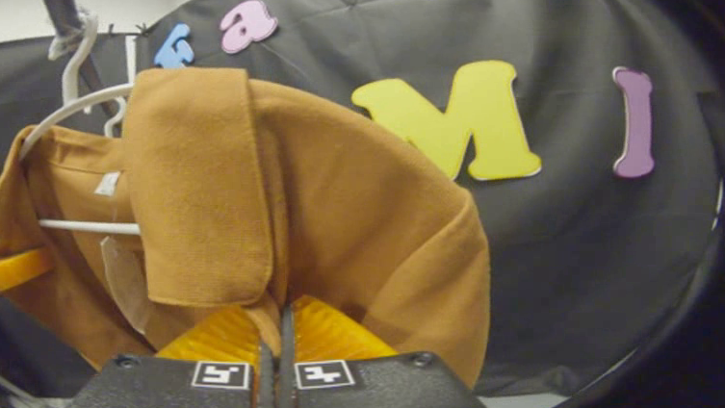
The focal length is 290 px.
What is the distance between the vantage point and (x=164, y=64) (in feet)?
2.418

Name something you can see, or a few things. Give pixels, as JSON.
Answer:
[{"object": "brown garment", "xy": [349, 220]}, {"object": "white hanger", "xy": [79, 105]}]

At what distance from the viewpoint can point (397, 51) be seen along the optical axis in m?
0.515

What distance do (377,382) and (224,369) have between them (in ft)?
0.145

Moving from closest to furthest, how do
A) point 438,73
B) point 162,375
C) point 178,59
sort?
point 162,375
point 438,73
point 178,59

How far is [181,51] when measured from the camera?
68.8 cm

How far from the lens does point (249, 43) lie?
0.622m

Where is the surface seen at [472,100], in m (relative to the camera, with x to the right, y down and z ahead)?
(0.232, -0.219, 0.497)

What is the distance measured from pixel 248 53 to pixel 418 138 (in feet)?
1.657

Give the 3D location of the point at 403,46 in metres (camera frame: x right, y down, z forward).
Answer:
(0.115, -0.356, 0.505)

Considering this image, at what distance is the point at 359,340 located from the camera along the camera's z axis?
9.7 cm

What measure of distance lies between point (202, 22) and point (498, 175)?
0.941m

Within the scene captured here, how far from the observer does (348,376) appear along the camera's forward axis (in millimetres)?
68

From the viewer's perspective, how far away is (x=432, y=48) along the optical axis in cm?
48.4

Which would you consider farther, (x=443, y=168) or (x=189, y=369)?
(x=443, y=168)

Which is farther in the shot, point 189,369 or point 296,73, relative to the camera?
point 296,73

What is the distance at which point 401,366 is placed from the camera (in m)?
0.074

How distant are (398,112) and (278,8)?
43.2 cm
